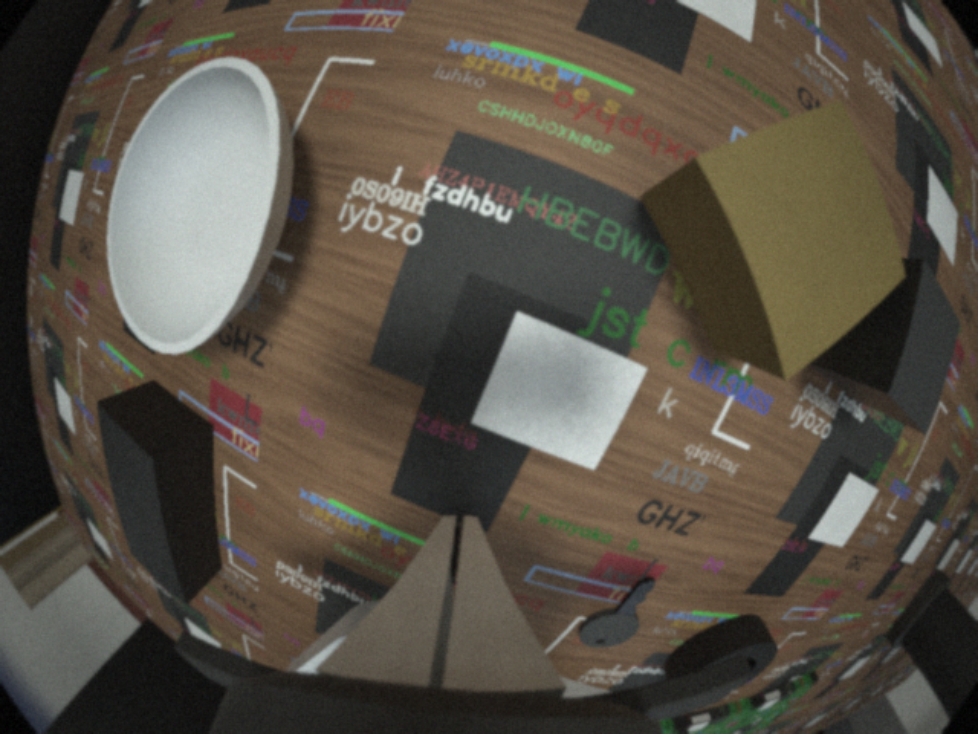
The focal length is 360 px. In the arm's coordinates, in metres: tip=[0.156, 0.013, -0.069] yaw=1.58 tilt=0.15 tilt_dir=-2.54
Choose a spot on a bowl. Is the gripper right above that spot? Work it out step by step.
Bowl: at (199, 204)
Going straight down, the gripper lands at: (462, 517)
Error right in the picture ≈ -0.088 m
Error up in the picture ≈ 0.105 m
Picture right, in the arm's axes = (cos(yaw), sin(yaw)) = (cos(1.58), sin(1.58)) = (-0.009, 1.000)
Picture up, in the arm's axes = (-sin(yaw), cos(yaw)) = (-1.000, -0.009)
Move = error right × picture right + error up × picture up = -0.088 × (-0.009, 1.000) + 0.105 × (-1.000, -0.009) = (-0.104, -0.089) m
Target = tip + move = (0.156, 0.013) + (-0.104, -0.089) = (0.052, -0.076) m
Distance to move = √((-0.104)² + (-0.089)²) = 0.137 m
Lined up (within 0.02 m)? 0.137 ≥ 0.02, so no
